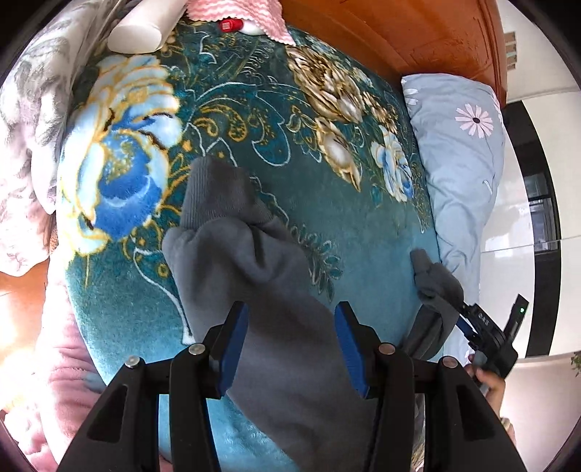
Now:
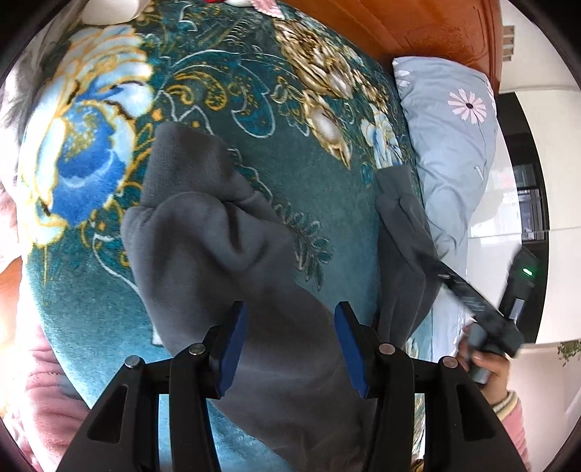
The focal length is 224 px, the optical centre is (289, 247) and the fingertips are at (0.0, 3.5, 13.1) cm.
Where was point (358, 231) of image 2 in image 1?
[368, 249]
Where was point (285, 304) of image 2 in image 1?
[299, 313]
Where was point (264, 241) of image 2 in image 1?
[282, 258]
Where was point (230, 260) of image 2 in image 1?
[255, 274]
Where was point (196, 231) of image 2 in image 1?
[229, 249]
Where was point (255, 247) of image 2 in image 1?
[275, 263]
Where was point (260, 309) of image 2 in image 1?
[278, 316]
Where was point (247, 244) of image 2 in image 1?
[269, 260]
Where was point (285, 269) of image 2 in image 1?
[300, 283]
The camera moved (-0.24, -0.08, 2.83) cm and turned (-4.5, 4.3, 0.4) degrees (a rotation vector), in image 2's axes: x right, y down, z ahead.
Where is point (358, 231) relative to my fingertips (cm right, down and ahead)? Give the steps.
Same point in image 1: (368, 249)
Lens distortion: small
With the camera's turn undone = (368, 249) rotated by (4.5, -4.3, -0.4) degrees = (350, 231)
Parallax in x = 350 - 358 = -8 px, too small to triangulate
Depth by eye ≈ 30.0 cm
Right of the camera ≈ 9.7 cm
Down from the camera ≈ -2.3 cm
Offset = (right, down, depth) - fingertips = (9.7, -2.3, 30.0) - (0.0, 3.5, 13.1) = (9.7, -5.8, 16.9) cm
If I closed now, would that point be between the fingertips? no
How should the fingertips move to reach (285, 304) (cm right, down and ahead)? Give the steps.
Same point in image 1: (299, 313)
Lens distortion: too large to triangulate
Depth by eye ≈ 16.5 cm
Right of the camera = (x - centre x) · depth / focal length = (285 - 289) · 16.5 / 224 = -0.3 cm
Down from the camera = (y - centre y) · depth / focal length = (304 - 247) · 16.5 / 224 = 4.2 cm
Offset = (right, down, depth) - fingertips = (-0.3, 4.2, 16.5) - (0.0, 3.5, 13.1) = (-0.3, 0.7, 3.4) cm
If I closed now, would that point be between the fingertips? no
